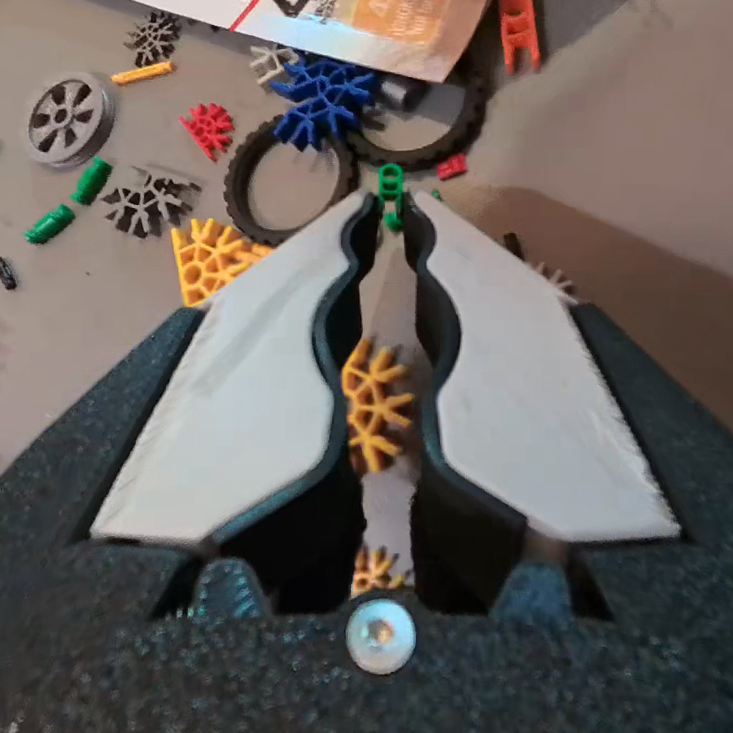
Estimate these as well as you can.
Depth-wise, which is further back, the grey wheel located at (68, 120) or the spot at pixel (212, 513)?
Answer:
The grey wheel located at (68, 120) is farther.
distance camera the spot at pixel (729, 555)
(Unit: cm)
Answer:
Roughly 6.4 centimeters from the viewpoint.
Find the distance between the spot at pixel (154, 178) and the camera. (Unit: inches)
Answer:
It's about 7.7 inches away.
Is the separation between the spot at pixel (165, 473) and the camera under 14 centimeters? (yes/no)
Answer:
yes
